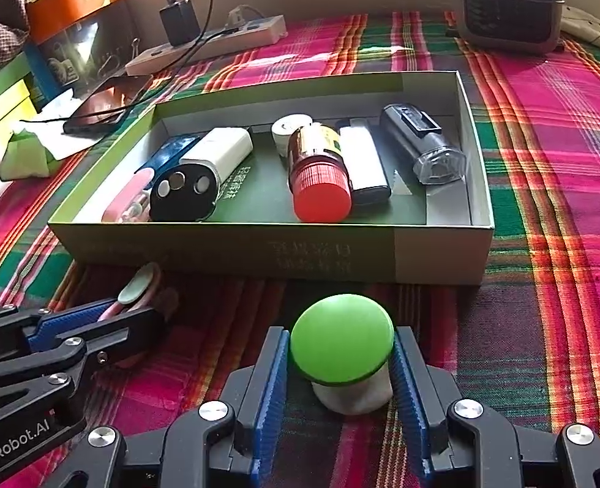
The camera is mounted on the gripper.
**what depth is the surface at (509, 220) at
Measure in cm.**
~16.7 centimeters

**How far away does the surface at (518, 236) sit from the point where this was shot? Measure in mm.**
~159 millimeters

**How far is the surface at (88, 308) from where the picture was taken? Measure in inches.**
~6.0 inches

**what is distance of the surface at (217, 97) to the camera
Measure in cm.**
~27.2 centimeters

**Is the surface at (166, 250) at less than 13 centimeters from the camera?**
no

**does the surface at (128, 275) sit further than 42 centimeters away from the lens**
no

